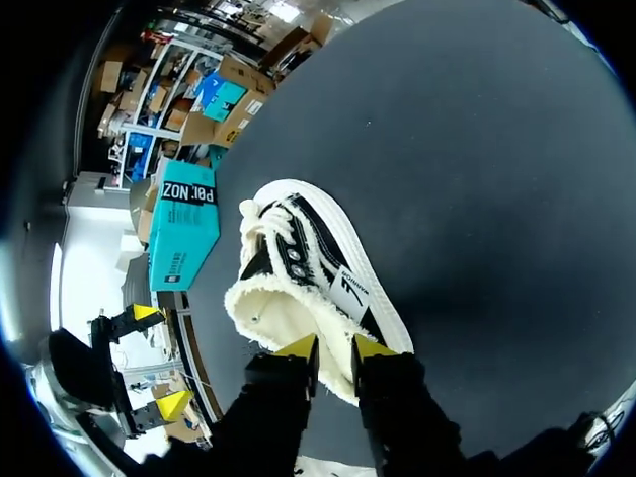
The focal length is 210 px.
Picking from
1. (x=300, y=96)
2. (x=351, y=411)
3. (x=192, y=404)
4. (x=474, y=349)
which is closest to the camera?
(x=474, y=349)

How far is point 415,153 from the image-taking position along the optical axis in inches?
6.94

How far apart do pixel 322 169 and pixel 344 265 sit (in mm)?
133

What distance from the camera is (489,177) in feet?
0.42

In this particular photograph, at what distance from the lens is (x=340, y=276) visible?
160 millimetres

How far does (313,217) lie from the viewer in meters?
0.20

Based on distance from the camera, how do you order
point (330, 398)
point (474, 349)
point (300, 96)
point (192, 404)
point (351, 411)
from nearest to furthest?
point (474, 349) < point (351, 411) < point (330, 398) < point (300, 96) < point (192, 404)

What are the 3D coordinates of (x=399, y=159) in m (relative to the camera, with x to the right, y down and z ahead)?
(0.078, -0.078, 0.187)

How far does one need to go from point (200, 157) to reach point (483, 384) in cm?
288.0

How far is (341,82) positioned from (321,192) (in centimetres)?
18.3

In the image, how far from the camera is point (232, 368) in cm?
38.5

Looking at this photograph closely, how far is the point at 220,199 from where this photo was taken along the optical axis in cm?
46.8

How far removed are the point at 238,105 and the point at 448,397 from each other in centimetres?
152.2

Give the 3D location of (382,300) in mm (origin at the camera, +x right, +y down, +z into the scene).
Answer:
(55, 53, 173)

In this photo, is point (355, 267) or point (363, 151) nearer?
point (355, 267)

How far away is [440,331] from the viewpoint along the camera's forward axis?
0.479 ft

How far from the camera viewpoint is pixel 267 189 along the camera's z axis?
24.0cm

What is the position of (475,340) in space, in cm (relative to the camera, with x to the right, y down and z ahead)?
(12.8, 8.2, 12.3)

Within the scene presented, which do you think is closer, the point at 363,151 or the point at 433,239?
the point at 433,239

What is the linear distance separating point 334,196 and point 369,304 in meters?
0.13

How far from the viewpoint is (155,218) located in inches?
22.02

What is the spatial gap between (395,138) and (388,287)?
14.9 centimetres

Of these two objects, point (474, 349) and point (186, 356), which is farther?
point (186, 356)
